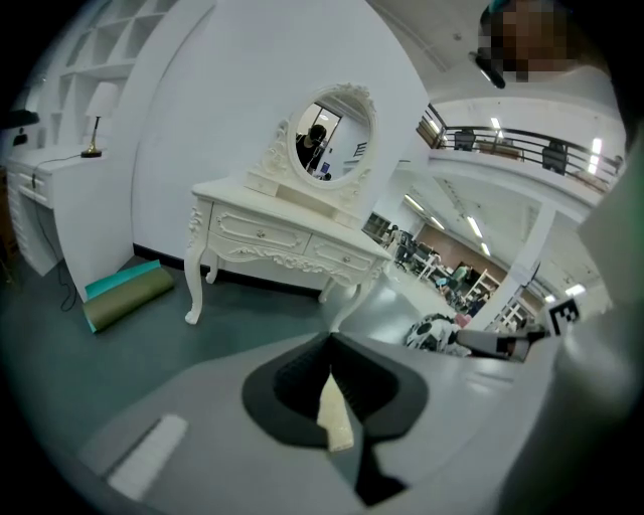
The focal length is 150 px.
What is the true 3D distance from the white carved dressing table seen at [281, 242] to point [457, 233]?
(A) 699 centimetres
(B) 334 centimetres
(A)
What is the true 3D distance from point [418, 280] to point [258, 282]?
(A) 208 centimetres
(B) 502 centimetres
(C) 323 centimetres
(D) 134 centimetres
(B)
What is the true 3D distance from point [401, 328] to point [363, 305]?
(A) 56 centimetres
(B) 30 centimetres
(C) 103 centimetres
(A)
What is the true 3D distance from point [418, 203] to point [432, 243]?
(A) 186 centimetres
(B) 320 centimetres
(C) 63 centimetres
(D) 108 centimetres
(A)
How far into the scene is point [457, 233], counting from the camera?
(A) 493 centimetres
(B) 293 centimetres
(A)
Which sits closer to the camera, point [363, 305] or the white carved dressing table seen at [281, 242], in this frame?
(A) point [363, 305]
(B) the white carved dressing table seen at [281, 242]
(B)
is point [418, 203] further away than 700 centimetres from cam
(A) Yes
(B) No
(B)
